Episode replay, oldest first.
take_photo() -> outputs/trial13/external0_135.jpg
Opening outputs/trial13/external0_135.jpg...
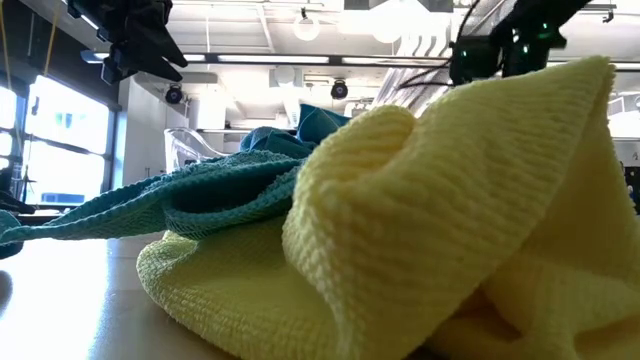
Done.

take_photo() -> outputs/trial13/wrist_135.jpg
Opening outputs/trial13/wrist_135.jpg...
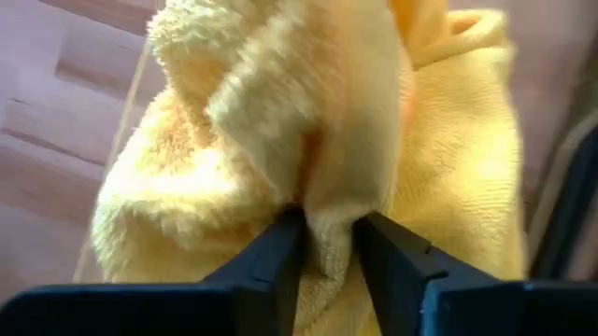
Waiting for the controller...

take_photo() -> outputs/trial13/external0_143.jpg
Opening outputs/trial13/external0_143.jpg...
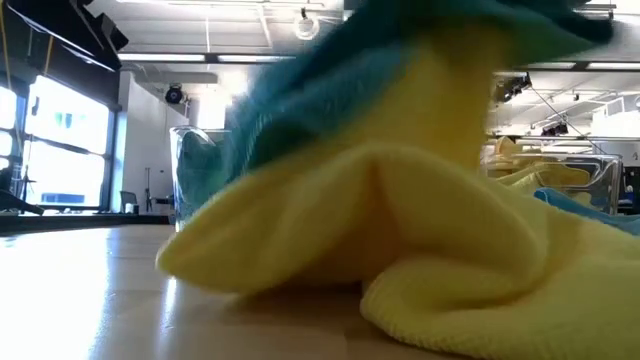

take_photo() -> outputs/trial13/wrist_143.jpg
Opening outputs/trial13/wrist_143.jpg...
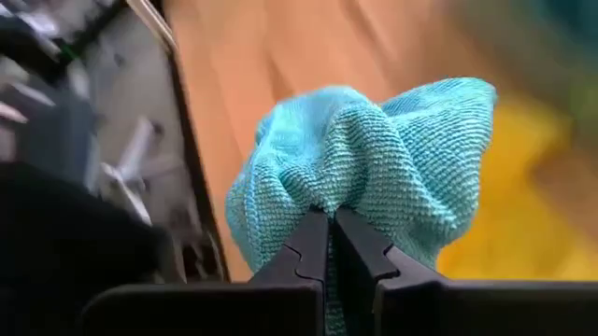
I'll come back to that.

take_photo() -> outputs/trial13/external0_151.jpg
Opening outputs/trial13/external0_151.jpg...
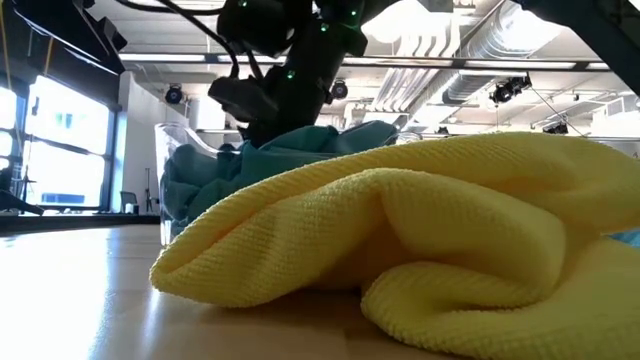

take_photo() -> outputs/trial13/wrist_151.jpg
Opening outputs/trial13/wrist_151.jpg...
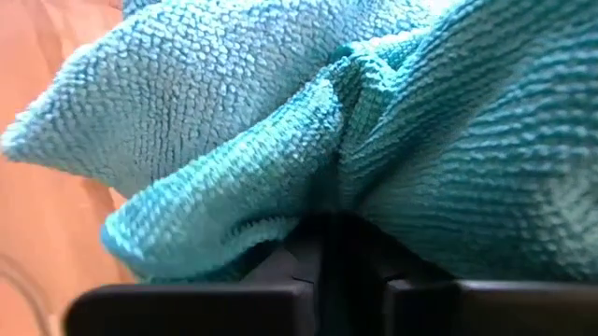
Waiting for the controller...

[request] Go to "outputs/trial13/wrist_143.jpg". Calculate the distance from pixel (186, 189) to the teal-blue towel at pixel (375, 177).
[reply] That's roughly 284 mm.
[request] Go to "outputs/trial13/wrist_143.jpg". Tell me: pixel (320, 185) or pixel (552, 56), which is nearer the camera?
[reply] Pixel (320, 185) is nearer the lens.
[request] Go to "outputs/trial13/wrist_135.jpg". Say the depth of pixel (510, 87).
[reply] Maybe 200 mm.
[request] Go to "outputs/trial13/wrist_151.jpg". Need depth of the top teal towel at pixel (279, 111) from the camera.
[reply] It's 89 mm away.
